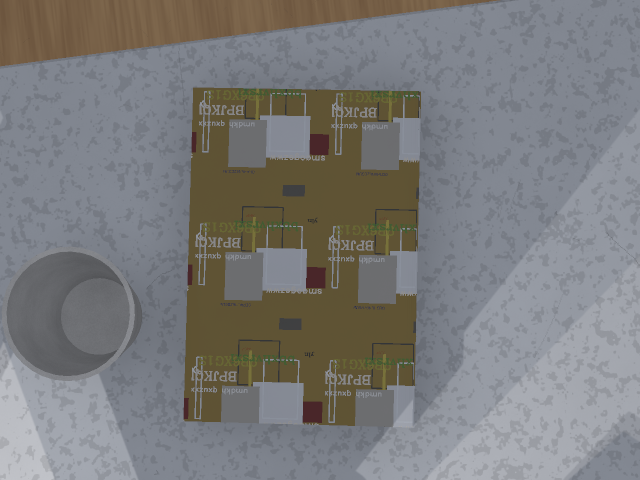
Query: I'm wondering how far pixel (x=334, y=402) is from the book seen at (x=303, y=257). Give it in cm.
Result: 9.5 centimeters
Query: What is the direct line distance between the cup seen at (x=70, y=314) and pixel (x=425, y=196) in cm?
Result: 24.7 centimeters
Query: Less than 80 centimeters from the camera: is that where the book seen at (x=303, y=257) is?
Result: No
